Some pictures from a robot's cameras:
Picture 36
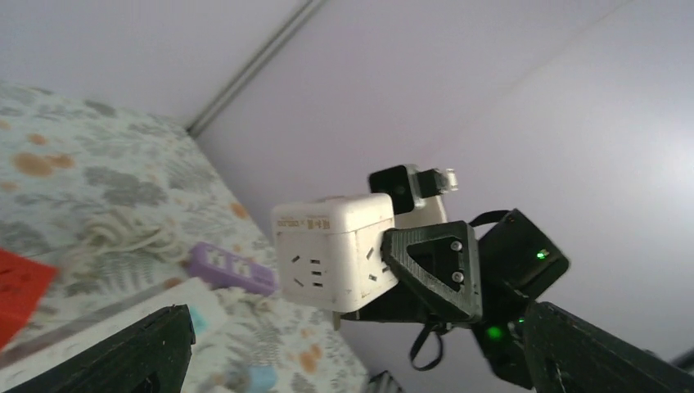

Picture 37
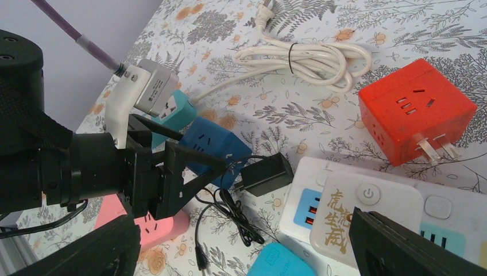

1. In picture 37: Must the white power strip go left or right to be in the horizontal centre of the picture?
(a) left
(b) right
(a)
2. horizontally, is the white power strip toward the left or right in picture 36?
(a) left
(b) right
(a)
